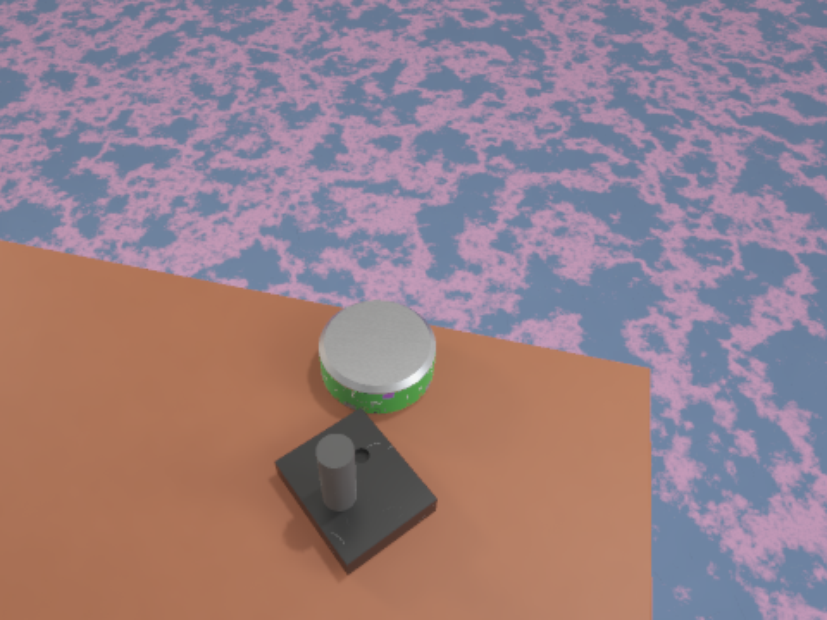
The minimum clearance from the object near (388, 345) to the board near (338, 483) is 0.4 cm.
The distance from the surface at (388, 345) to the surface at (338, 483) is 12.3 cm.
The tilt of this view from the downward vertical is 40 degrees.
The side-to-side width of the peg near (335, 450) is 2.2 cm.
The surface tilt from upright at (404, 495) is 90 degrees.
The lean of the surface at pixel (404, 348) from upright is 90 degrees.
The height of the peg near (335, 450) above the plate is 5.8 cm.
